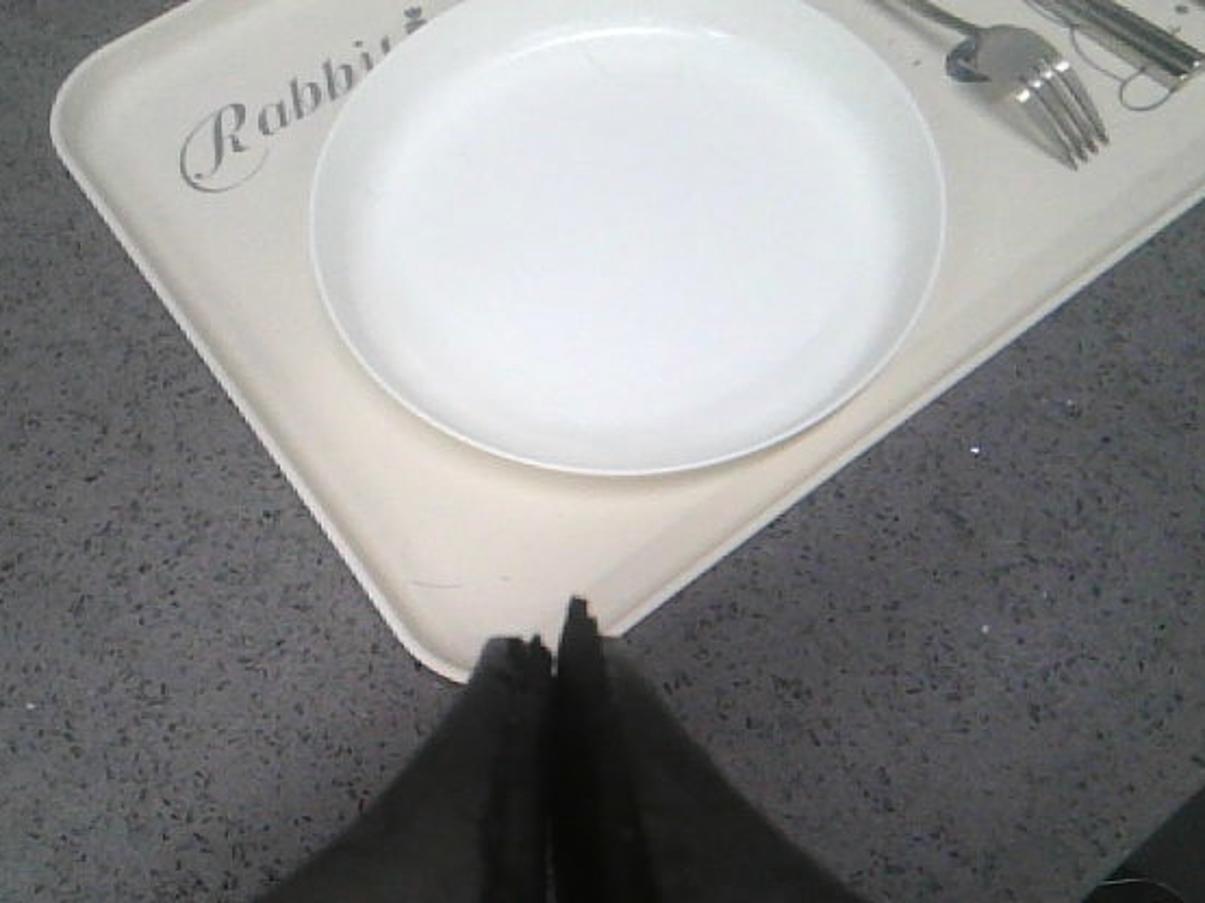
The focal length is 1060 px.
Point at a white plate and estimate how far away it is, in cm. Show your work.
Pixel: (628, 237)
Edges: (311, 237), (941, 237)
Apparent size = 941 - 311 = 630 px
Real size: about 18.3 cm
Depth = focal length * real size / apparent size = 1060 * 18.3 / 630 = 30.8 cm
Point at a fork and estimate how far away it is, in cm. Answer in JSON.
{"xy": [1008, 55], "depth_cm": 35.0}
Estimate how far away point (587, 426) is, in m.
0.300
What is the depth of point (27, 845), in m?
0.264
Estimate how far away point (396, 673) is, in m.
0.277
